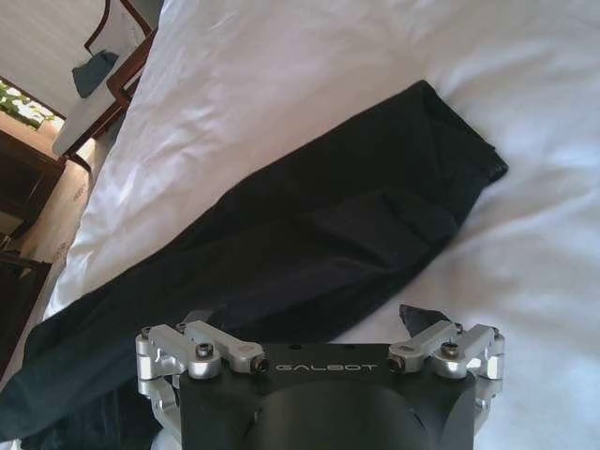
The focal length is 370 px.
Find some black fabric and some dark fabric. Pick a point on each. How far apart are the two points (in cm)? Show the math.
Black fabric: pixel (311, 243), depth ≈ 25.3 cm
Dark fabric: pixel (88, 75), depth ≈ 326.3 cm
Gap in the image plane ≈ 231.7 cm
Depth gap = 326.3 - 25.3 = 301.0 cm
Total distance = sqrt(gap in the image plane^2 + depth gap^2) = sqrt(231.7^2 + 301.0^2) = 379.8 cm
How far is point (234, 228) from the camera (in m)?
0.33
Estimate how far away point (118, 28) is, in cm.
316.1
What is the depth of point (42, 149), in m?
4.49
